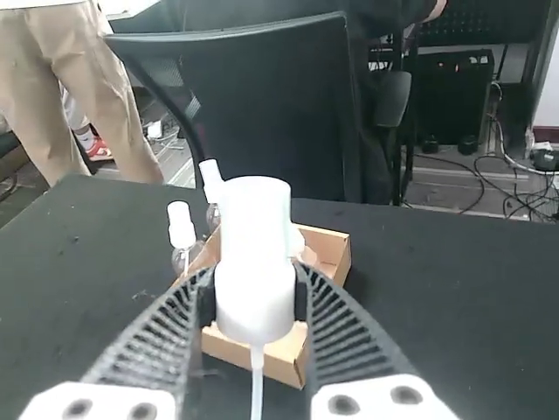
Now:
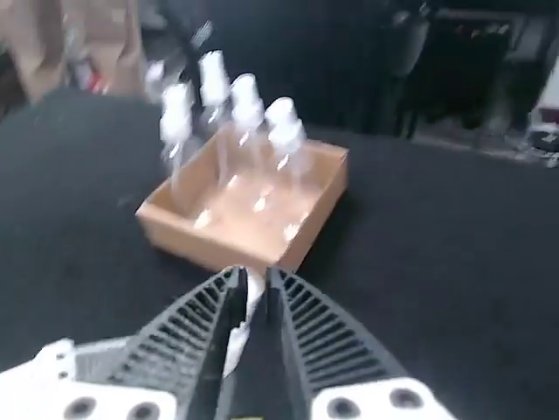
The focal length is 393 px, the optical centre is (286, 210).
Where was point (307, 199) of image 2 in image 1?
hidden
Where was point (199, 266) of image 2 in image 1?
[215, 357]
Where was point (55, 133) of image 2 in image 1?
[70, 224]
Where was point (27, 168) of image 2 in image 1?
[46, 263]
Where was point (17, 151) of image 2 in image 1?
[36, 246]
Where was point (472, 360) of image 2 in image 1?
out of view
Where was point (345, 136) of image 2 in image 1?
[344, 208]
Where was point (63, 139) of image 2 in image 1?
[78, 230]
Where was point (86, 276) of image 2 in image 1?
hidden
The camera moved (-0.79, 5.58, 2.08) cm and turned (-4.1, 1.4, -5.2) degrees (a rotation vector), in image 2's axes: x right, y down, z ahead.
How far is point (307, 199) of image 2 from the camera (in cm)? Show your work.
Match in image 1: hidden, so can't triangulate
Depth by eye ≈ 40.5 cm
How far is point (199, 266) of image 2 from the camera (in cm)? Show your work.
Match in image 1: (215, 357)
Lens distortion: small
With the camera's turn undone = (215, 357) rotated by (4.1, -1.4, 5.2) degrees = (195, 319)
Disparity in y = 319 - 266 = 53 px
Pixels from centre = 319 - 210 = 109 px
Depth = (focal length * move down - pixels from centre * move ahead) / disparity = (393 * 5.58 - 109 * 2.08) / 53 = (2192.94 - 226.72) / 53 = 1966.22 / 53 = 37.1 cm
